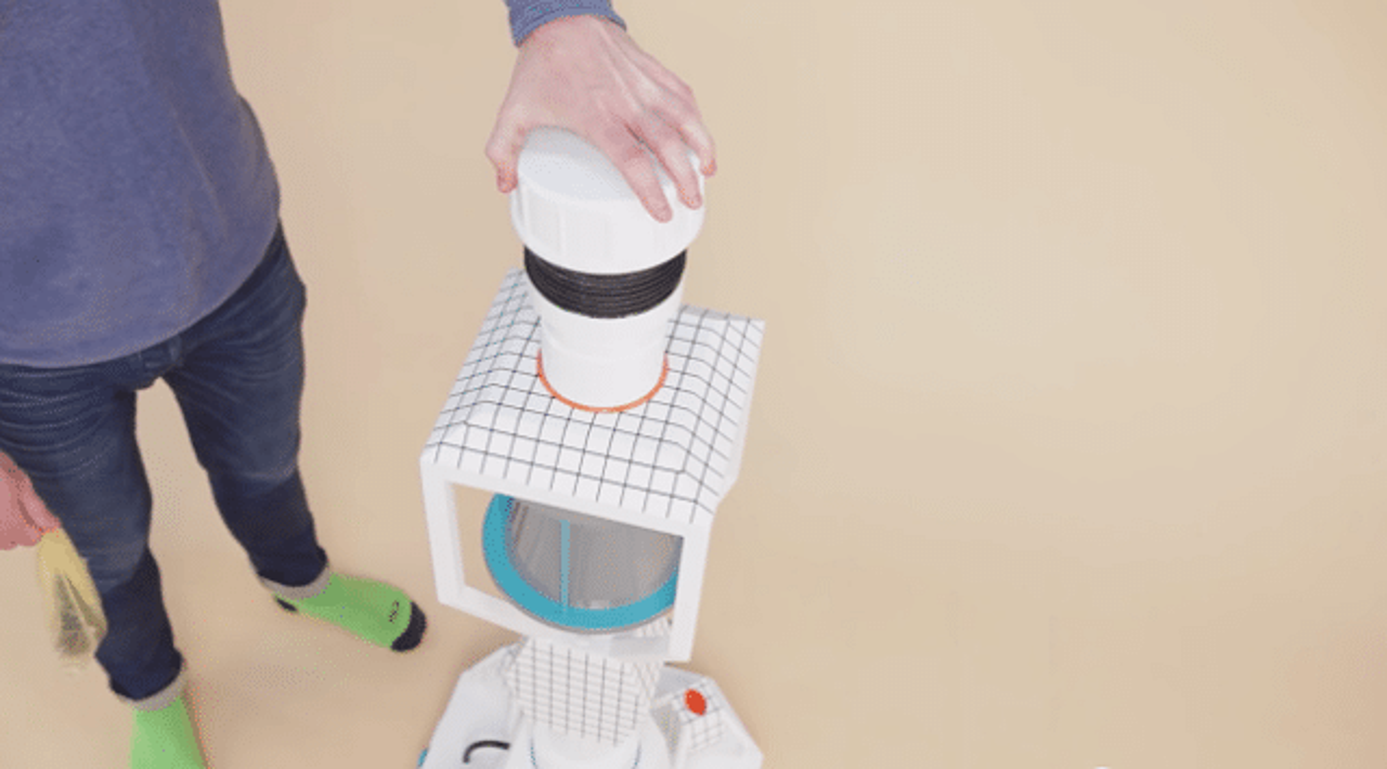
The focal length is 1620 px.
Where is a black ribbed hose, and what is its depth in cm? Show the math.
Pixel: (605, 287)
Edge pixels: (532, 284), (677, 287)
Span in the image = √((677 − 532)² + (287 − 284)²) = 145 px
Real span ≈ 13.2 cm
Distance from the camera = focal length × real span ÷ span in the image = 1620 × 13.2 ÷ 145 = 147.5 cm
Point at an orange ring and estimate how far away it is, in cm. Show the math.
Pixel: (601, 408)
Edge pixels: (545, 388), (657, 390)
Span in the image = √((657 − 545)² + (390 − 388)²) = 112 px
Real span ≈ 11.4 cm
Distance from the camera = focal length × real span ÷ span in the image = 1620 × 11.4 ÷ 112 = 164.9 cm
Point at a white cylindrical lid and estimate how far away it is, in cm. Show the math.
Pixel: (592, 209)
Edge pixels: (516, 172), (683, 250)
Span in the image = √((683 − 516)² + (250 − 172)²) = 184 px
Real span ≈ 16.2 cm
Distance from the camera = focal length × real span ÷ span in the image = 1620 × 16.2 ÷ 184 = 142.6 cm
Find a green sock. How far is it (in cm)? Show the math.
Pixel: (365, 611)
Edge pixels: (276, 596), (423, 627)
Span in the image = √((423 − 276)² + (627 − 596)²) = 150 px
Real span ≈ 25.2 cm
Distance from the camera = focal length × real span ÷ span in the image = 1620 × 25.2 ÷ 150 = 272.2 cm
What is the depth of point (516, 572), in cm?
175.8
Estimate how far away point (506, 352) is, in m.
1.648
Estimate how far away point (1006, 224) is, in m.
2.568
